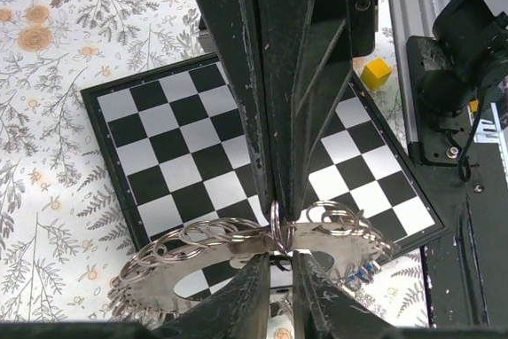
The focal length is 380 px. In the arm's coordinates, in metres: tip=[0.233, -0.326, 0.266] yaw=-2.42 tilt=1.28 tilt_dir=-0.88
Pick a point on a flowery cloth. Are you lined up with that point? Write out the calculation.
Flowery cloth: at (19, 247)
Spot straight below the gripper: (278, 261)
Error right in the image ~ -0.242 m
Error up in the image ~ 0.078 m
Image right, in the arm's axes = (cos(yaw), sin(yaw)) = (cos(-2.42), sin(-2.42)) = (-0.751, -0.661)
Image up, in the arm's axes = (-sin(yaw), cos(yaw)) = (0.661, -0.751)
Move = error right * image right + error up * image up = -0.242 * (-0.751, -0.661) + 0.078 * (0.661, -0.751) = (0.233, 0.101) m
Target = tip + move = (0.233, -0.326) + (0.233, 0.101) = (0.466, -0.225) m
Distance to move = sqrt(0.233**2 + 0.101**2) = 0.254 m
Lined up (within 0.02 m)? 0.254 >= 0.02, so no
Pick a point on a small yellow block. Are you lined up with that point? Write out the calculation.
Small yellow block: at (377, 71)
Spot straight below the gripper: (278, 261)
Error right in the image ~ 0.144 m
Error up in the image ~ 0.313 m
Image right, in the arm's axes = (cos(yaw), sin(yaw)) = (cos(-2.42), sin(-2.42)) = (-0.751, -0.661)
Image up, in the arm's axes = (-sin(yaw), cos(yaw)) = (0.661, -0.751)
Move = error right * image right + error up * image up = 0.144 * (-0.751, -0.661) + 0.313 * (0.661, -0.751) = (0.099, -0.330) m
Target = tip + move = (0.233, -0.326) + (0.099, -0.330) = (0.332, -0.656) m
Distance to move = sqrt(0.099**2 + (-0.330)**2) = 0.345 m
Lined up (within 0.02 m)? 0.345 >= 0.02, so no
